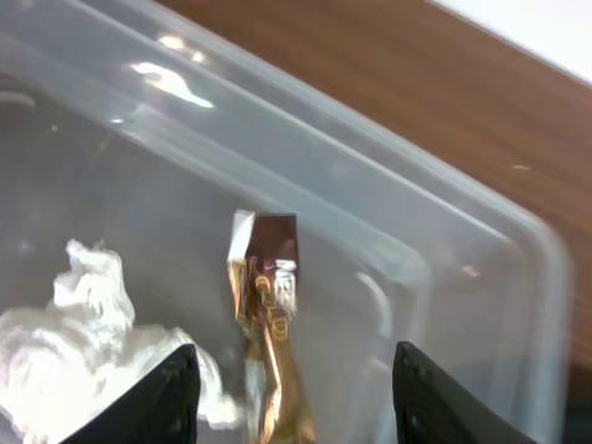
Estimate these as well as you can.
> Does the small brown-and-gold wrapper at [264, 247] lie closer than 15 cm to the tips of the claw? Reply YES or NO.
YES
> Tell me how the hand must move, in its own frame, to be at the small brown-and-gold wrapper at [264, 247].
left: 1.7 cm, down: 2.5 cm, forward: 10.1 cm
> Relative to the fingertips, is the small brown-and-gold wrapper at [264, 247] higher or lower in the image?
higher
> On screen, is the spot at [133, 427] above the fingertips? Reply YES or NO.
NO
